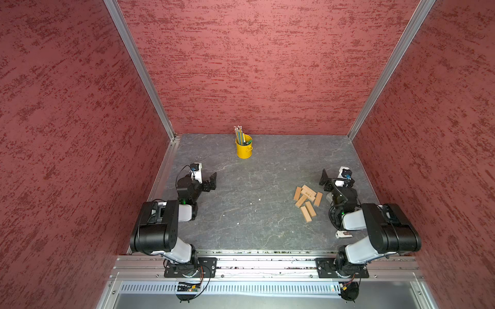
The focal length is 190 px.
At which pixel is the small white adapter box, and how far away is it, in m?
(339, 234), 0.823 m
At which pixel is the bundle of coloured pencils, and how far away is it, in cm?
(241, 138), 105.3 cm
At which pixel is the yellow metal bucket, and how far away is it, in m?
(244, 151), 1.063 m
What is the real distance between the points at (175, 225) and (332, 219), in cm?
56.6
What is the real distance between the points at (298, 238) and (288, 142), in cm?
58.9
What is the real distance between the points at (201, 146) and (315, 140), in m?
0.74
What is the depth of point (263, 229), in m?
0.86
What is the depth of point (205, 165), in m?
1.08
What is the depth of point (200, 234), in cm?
84.1
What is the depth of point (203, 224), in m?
0.87
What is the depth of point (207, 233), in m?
0.84
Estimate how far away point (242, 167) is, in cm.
107.9
